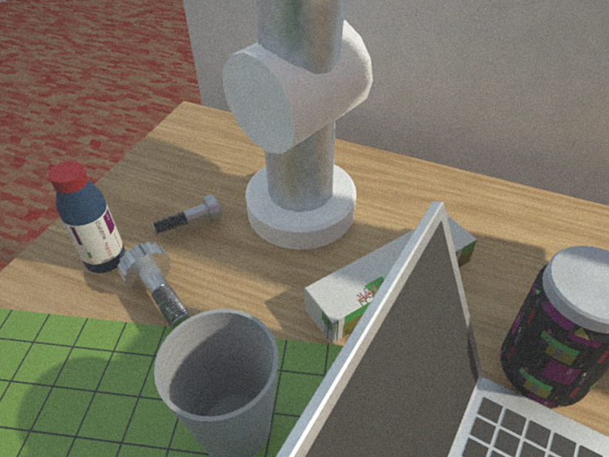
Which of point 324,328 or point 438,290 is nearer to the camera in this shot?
point 438,290

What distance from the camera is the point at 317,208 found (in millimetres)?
541

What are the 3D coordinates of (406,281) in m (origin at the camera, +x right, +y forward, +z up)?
(0.060, 0.297, -0.031)

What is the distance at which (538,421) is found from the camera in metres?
0.403

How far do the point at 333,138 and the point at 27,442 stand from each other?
37.0 cm

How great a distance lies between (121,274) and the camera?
1.615 feet

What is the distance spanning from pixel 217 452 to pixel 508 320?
29.1 centimetres

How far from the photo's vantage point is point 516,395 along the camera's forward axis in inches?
16.45

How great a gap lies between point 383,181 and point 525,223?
16.9 centimetres

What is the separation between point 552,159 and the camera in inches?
25.14

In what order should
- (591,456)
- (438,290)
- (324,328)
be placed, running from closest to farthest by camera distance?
1. (438,290)
2. (591,456)
3. (324,328)

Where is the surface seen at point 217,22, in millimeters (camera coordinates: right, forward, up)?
(-121, 701, 287)

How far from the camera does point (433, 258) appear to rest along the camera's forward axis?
325 mm

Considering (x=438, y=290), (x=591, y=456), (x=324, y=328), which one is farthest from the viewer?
(x=324, y=328)

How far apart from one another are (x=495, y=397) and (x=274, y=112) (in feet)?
0.984

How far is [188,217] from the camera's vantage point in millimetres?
555

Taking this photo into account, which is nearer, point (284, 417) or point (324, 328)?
point (284, 417)

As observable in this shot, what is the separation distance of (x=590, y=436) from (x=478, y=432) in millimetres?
86

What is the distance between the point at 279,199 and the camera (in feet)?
1.758

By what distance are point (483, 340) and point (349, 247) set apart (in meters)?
0.165

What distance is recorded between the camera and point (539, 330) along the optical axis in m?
0.376

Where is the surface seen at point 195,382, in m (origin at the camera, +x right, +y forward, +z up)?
(-0.083, 0.391, -0.118)
